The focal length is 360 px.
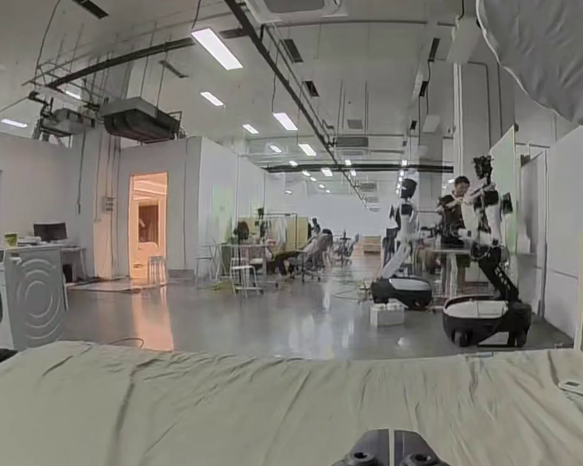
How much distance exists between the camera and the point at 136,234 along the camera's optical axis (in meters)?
7.660

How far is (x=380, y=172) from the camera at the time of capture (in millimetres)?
7142

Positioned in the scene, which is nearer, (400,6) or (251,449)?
(251,449)

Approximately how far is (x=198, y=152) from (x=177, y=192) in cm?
93.5

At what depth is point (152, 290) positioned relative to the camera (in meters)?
6.211

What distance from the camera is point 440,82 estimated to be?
21.443 feet

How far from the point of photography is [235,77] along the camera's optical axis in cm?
741.8

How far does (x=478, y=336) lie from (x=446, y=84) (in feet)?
19.319

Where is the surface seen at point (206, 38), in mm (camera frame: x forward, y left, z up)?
(4360, 1255, 2544)

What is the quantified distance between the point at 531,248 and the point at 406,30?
4.802 m

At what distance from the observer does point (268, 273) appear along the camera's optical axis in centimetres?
678.9

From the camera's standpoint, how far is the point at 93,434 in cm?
59.1

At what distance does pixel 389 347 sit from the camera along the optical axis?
2662mm

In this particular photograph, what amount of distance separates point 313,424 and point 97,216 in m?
7.934

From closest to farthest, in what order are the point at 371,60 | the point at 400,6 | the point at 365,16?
the point at 400,6
the point at 365,16
the point at 371,60

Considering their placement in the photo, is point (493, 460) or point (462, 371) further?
point (462, 371)

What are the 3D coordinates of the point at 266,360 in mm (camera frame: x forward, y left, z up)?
(1056, 87, -383)

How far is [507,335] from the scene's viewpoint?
2306 mm

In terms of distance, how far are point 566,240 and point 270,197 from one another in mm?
6021

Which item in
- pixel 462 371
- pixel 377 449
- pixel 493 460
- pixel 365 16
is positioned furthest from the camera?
pixel 365 16

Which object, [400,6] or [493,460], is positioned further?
[400,6]

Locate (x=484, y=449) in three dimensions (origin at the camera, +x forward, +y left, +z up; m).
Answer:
(0.463, -0.308, -0.367)

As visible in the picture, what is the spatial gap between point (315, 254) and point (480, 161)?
14.760 feet
